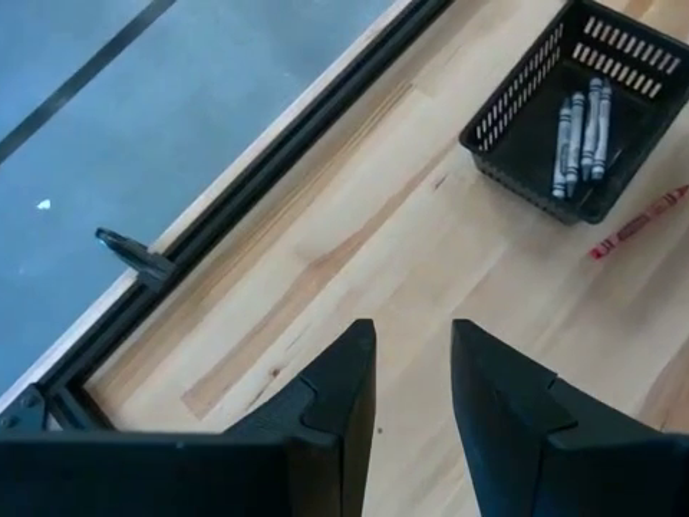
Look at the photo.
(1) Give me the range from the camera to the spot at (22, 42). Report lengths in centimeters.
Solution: ~174.5 cm.
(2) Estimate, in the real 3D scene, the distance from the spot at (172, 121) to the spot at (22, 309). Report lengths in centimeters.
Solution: ~72.1 cm.
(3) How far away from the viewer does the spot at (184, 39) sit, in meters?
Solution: ~1.605 m.
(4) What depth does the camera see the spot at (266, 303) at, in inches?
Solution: ~14.7 in.
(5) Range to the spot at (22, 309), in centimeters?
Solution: ~142.7 cm.
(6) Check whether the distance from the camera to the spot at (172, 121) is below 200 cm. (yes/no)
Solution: Yes.
